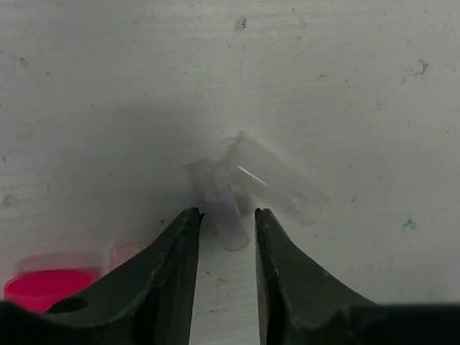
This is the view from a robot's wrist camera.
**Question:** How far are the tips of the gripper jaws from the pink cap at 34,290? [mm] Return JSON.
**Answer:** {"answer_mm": 66}

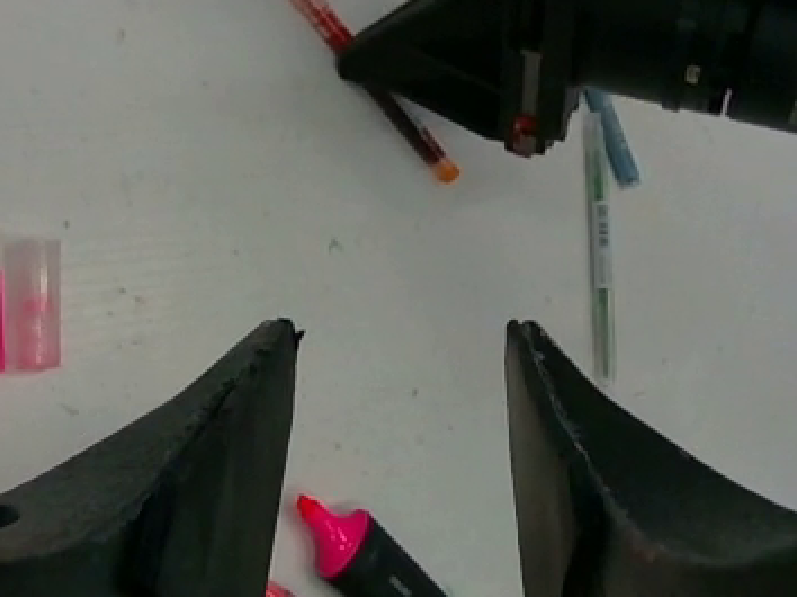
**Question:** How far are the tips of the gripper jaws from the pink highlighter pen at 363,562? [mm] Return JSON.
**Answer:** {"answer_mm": 195}

